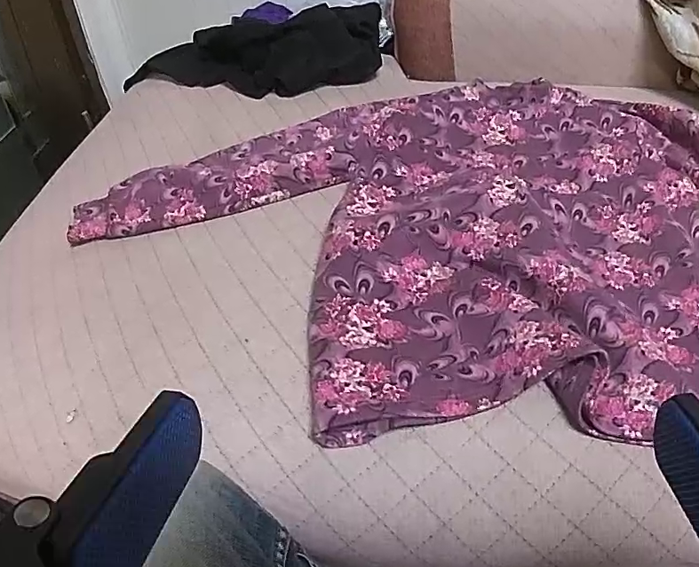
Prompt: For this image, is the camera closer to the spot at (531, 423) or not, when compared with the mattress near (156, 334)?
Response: Yes.

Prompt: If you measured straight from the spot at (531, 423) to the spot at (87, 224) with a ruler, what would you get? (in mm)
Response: 585 millimeters.

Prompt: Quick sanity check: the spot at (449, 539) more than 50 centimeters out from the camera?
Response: No.

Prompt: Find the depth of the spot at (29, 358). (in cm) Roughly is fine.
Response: 54 centimeters.

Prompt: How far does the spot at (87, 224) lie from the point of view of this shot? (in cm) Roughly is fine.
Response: 66 centimeters.

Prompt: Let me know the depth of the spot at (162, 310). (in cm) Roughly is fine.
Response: 56 centimeters.

